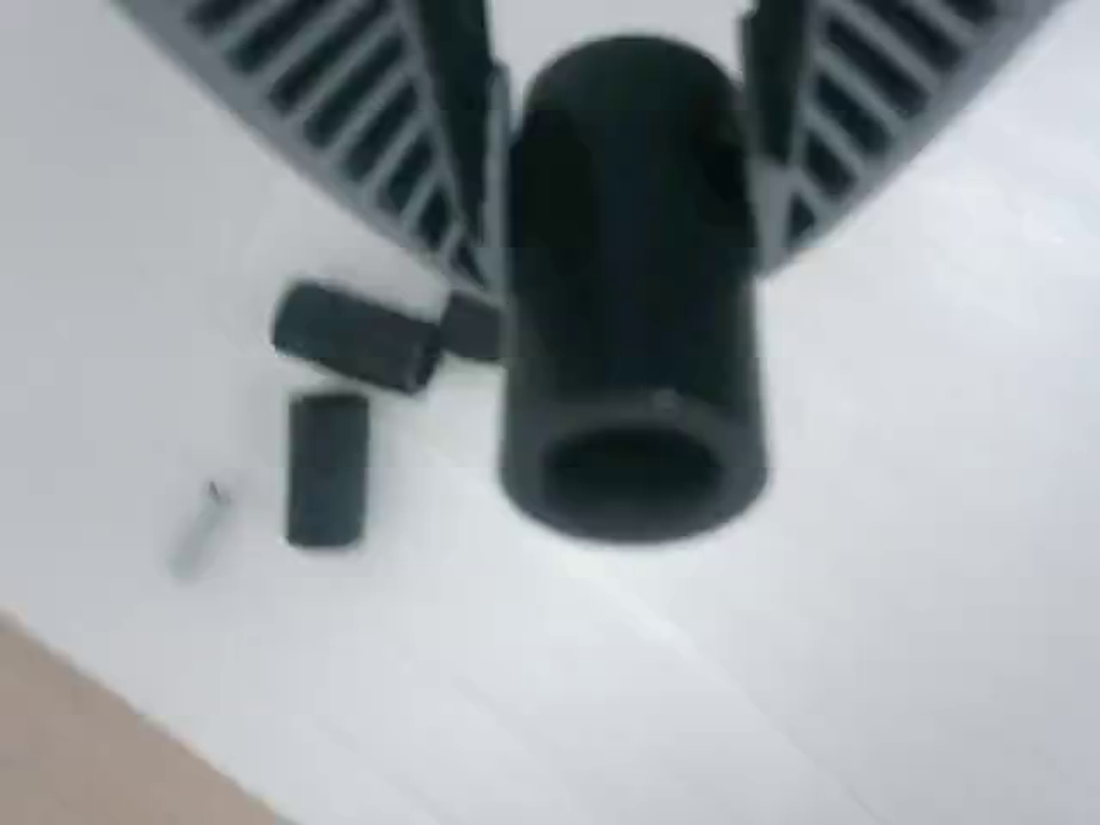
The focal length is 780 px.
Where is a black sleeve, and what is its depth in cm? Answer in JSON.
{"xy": [633, 308], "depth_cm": 10.3}
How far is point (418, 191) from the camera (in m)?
0.108
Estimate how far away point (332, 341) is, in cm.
29.0
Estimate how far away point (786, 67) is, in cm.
9.8
